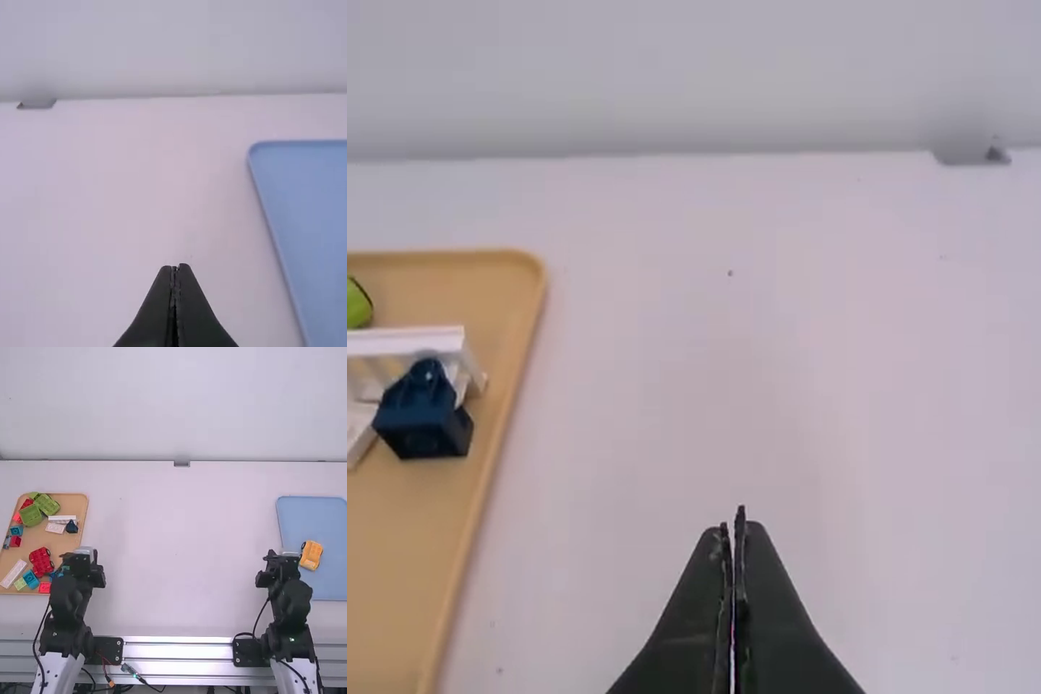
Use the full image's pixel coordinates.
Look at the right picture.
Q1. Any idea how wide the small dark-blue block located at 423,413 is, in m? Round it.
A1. It's about 0.04 m across.

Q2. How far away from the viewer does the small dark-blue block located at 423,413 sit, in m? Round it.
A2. That's 0.25 m.

